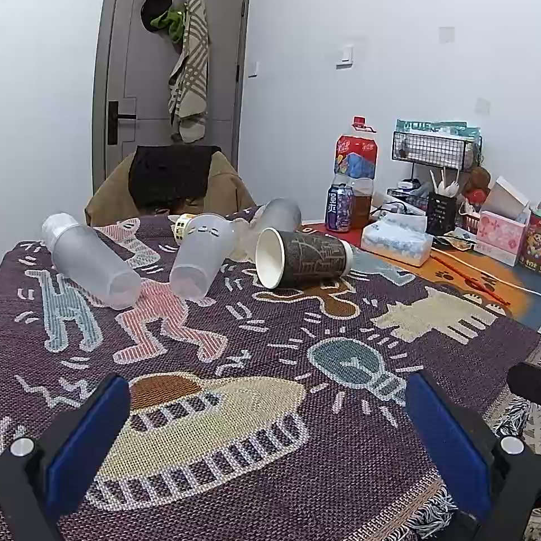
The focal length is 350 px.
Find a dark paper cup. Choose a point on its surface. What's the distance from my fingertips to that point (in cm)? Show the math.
Where the fingertips would meet: at (265, 368), depth ≈ 13.1 cm
Dark paper cup: at (286, 258), depth ≈ 47.3 cm
Ahead = object depth - fingertip depth = 47.3 - 13.1 = 34.2 cm
Right of the fingertips ≈ 2.8 cm
Down from the fingertips ≈ -6.2 cm
Straight-line distance = √(ahead² + right² + down²) = √(34.2² + 2.8² + (-6.2)²) = 34.9 cm
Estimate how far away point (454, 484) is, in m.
0.071
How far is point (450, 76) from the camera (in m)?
0.914
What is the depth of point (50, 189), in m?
1.523
